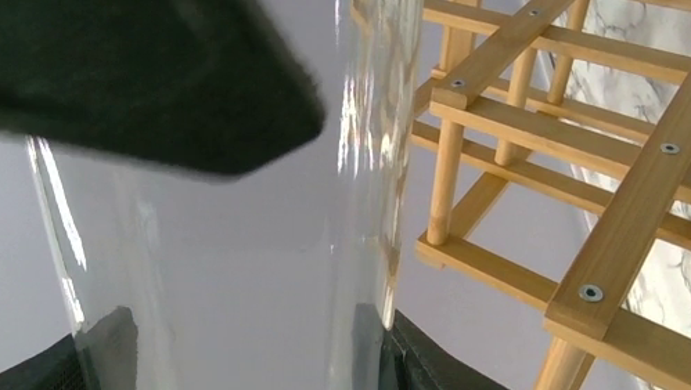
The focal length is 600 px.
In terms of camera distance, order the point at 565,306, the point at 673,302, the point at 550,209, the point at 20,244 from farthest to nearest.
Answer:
the point at 550,209, the point at 20,244, the point at 673,302, the point at 565,306

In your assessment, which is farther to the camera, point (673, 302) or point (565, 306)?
point (673, 302)

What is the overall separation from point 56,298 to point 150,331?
0.578 m

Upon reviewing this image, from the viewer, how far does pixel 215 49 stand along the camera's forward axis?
0.053 meters

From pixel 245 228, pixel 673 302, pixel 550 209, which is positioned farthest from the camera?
pixel 550 209

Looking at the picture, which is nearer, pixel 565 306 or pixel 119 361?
pixel 119 361

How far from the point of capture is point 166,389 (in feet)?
0.314

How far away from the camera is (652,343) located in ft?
0.682

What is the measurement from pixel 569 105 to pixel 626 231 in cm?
31.1

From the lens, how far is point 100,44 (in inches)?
2.01

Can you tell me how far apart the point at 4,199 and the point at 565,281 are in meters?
0.614

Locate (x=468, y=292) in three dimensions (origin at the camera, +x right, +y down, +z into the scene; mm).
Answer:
(127, 103, 636)

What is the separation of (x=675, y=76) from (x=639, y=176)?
0.124 meters

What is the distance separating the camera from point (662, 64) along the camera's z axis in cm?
36.4

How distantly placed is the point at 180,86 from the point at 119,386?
65mm

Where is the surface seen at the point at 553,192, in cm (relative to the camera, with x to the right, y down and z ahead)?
(14.5, 0.0, 44.3)

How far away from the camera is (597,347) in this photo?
0.697ft

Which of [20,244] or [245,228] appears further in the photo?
[20,244]

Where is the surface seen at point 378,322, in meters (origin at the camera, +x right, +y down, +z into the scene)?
(0.006, 0.023, 0.107)

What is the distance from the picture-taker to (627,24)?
1.886 ft

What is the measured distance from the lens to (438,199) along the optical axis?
1.230ft

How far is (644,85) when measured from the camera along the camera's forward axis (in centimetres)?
55.8

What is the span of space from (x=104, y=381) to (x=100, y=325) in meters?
0.014
